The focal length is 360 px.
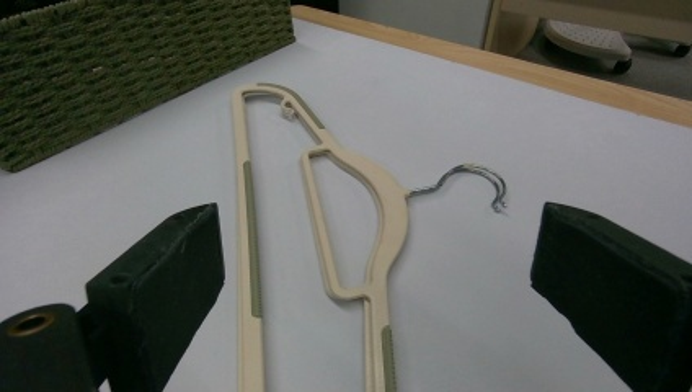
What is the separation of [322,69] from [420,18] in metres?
1.280

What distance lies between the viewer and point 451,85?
15.81 inches

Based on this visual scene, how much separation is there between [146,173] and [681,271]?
1.188ft

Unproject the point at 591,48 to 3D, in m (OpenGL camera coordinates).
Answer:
(1.072, 0.641, -1.531)

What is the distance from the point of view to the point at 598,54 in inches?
60.46

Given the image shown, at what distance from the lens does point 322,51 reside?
0.490 m

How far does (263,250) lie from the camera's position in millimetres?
257

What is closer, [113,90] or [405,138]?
[405,138]

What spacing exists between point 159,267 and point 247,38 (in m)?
0.457

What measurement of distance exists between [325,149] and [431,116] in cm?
11.7

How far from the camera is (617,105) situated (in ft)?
1.271

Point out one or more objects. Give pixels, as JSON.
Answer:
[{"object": "cream hanger", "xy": [359, 203]}]

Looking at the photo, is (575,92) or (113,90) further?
(575,92)

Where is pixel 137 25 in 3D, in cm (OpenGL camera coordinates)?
(-21.4, 17.5, -36.3)

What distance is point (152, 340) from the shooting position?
0.064m

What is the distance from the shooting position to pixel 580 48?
1561 millimetres

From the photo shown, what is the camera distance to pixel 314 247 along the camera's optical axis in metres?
0.257

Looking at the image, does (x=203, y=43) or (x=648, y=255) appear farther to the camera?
(x=203, y=43)
